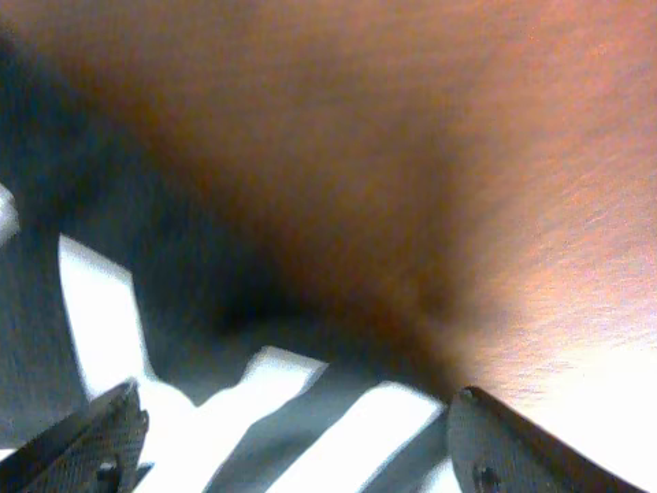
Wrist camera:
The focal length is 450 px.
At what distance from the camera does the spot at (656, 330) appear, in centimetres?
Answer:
About 10.5 cm
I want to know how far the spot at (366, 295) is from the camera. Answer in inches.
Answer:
About 4.7 in
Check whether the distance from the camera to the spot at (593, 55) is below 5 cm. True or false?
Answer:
False
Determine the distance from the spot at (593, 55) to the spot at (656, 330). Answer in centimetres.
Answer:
About 6.3 cm
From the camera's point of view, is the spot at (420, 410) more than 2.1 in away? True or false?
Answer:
True
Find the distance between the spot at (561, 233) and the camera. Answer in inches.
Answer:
About 4.2 in
